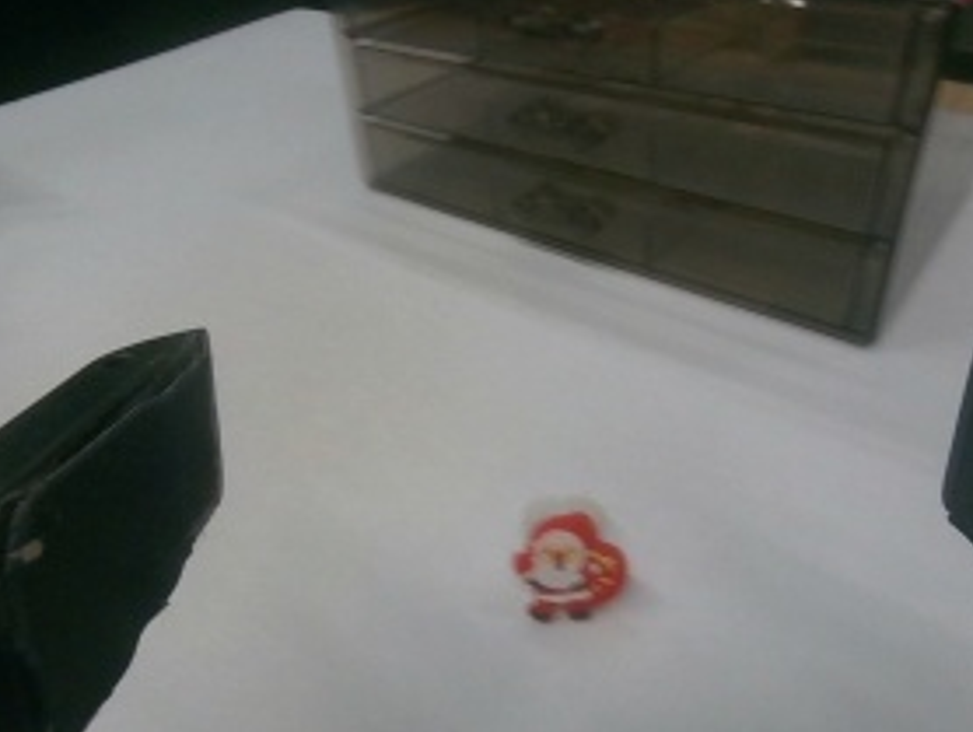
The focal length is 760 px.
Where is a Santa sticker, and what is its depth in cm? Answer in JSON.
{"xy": [568, 562], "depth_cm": 16.7}
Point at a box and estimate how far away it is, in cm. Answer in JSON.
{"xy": [649, 71], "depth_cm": 23.9}
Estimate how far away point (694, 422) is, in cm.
21.8
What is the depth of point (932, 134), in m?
0.205
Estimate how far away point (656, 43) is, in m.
0.233
